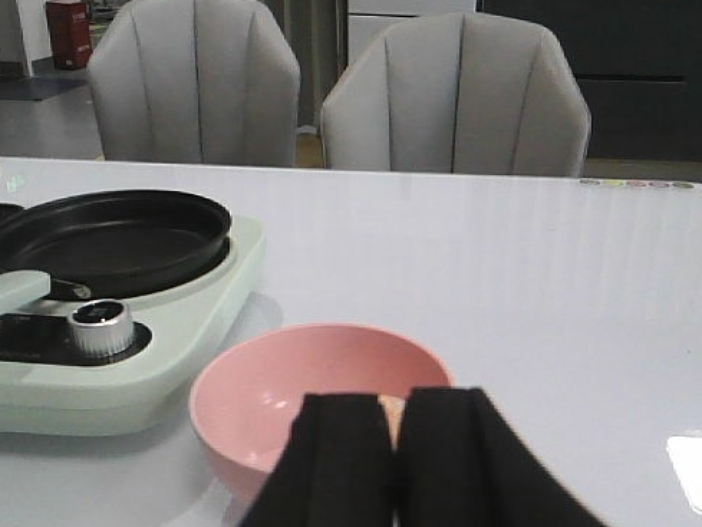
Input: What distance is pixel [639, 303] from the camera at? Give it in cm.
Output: The depth is 57 centimetres.
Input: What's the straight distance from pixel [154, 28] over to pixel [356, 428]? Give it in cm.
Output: It comes to 178 centimetres.
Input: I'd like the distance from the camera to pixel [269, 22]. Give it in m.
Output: I'd say 1.72 metres.
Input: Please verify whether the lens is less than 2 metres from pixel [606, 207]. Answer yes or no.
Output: Yes.
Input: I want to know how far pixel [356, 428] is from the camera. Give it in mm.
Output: 102 millimetres from the camera.
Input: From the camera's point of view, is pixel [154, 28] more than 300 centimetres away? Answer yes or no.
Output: No.
